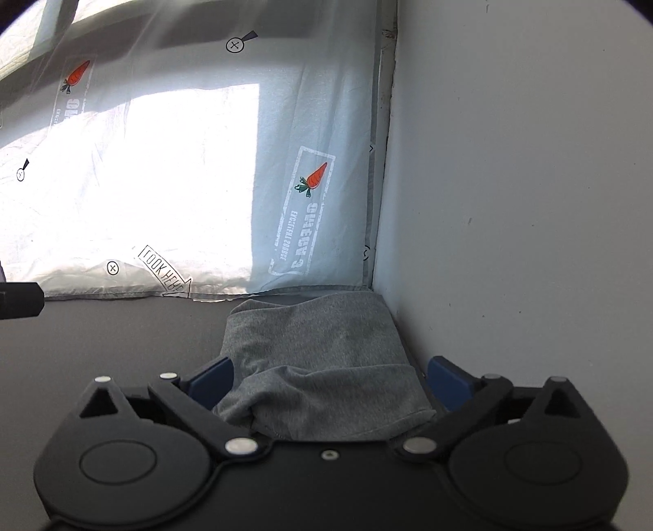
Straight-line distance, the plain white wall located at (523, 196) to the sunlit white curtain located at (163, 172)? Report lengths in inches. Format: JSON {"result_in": 18.5}
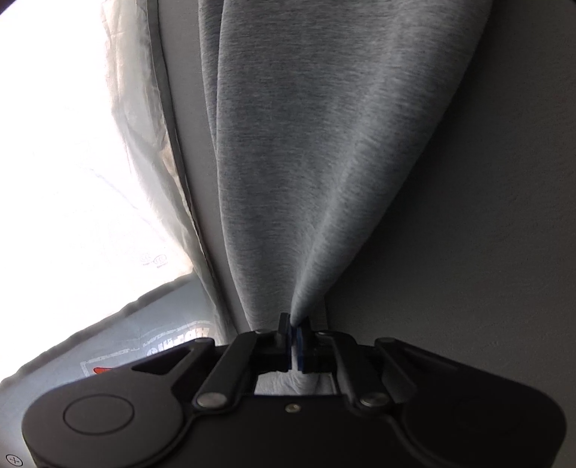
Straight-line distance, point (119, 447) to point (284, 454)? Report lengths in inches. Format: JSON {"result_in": 1.3}
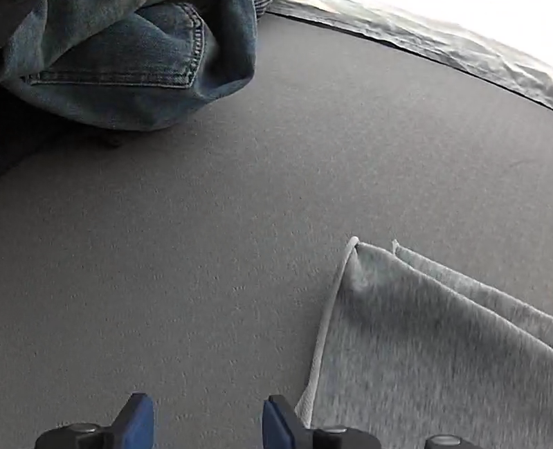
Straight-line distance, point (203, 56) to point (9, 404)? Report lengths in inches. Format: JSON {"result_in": 10.7}
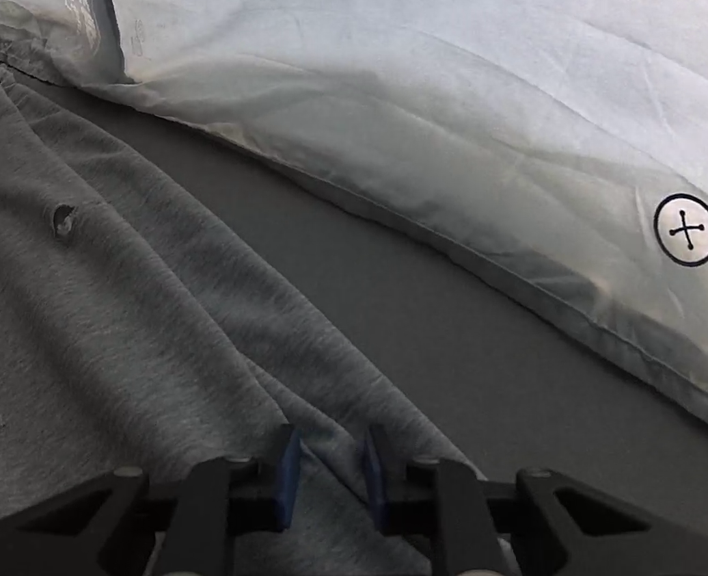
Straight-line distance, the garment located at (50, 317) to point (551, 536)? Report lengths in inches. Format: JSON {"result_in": 7.6}
